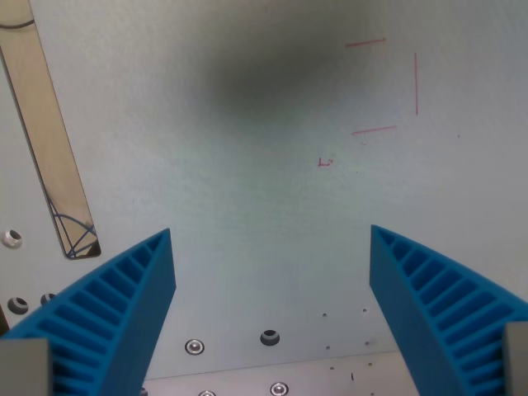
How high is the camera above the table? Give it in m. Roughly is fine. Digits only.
0.38
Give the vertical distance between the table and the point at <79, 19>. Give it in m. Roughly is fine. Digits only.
0.00
